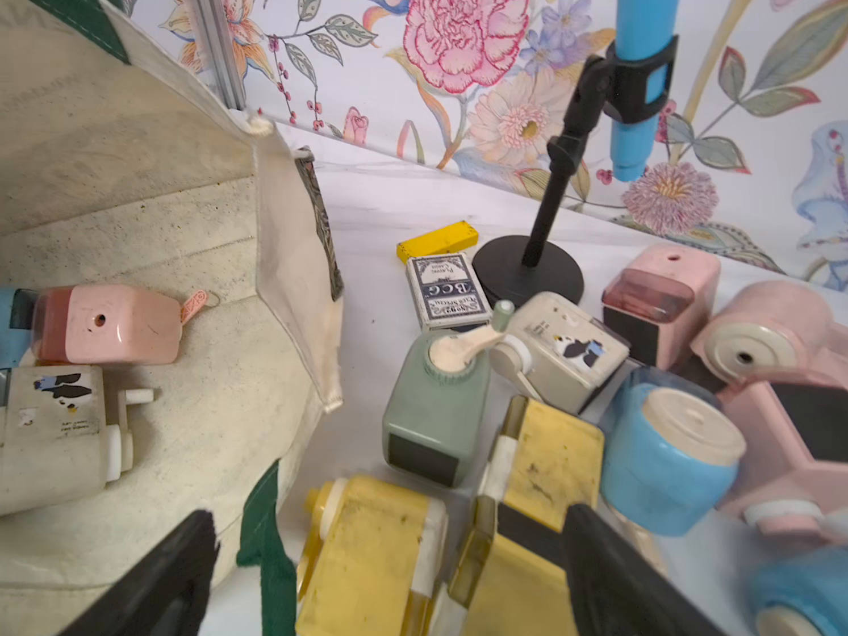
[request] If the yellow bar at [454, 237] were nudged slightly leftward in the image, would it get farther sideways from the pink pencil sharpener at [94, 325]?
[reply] No
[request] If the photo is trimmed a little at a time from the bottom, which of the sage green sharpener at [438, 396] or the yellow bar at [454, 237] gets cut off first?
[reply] The sage green sharpener
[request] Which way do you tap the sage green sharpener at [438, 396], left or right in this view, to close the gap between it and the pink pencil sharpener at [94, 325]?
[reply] Left
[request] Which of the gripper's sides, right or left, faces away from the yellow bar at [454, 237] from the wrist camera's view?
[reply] Left
